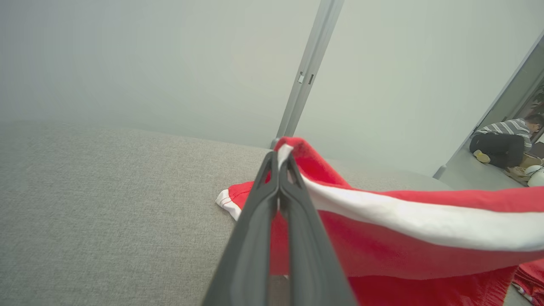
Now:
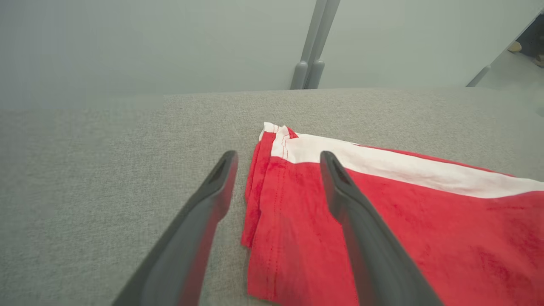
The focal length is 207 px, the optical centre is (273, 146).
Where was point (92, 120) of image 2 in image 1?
[113, 131]
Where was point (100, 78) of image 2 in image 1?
[122, 121]
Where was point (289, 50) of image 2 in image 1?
[269, 128]
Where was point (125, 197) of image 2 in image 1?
[116, 169]
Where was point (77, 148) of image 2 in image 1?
[98, 141]
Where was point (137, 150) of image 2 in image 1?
[134, 150]
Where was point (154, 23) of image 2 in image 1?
[174, 93]
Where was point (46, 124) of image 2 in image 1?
[85, 126]
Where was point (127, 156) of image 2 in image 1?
[126, 152]
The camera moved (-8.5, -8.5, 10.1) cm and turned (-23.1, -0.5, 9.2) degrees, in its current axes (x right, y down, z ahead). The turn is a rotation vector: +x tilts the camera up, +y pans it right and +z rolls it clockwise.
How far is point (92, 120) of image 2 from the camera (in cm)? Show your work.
Same point in image 1: (113, 131)
Lens distortion: too large to triangulate
Estimated depth ≈ 20.4 cm
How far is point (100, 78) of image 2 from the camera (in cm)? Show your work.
Same point in image 1: (122, 121)
Lens distortion: too large to triangulate
Estimated depth ≈ 45.6 cm
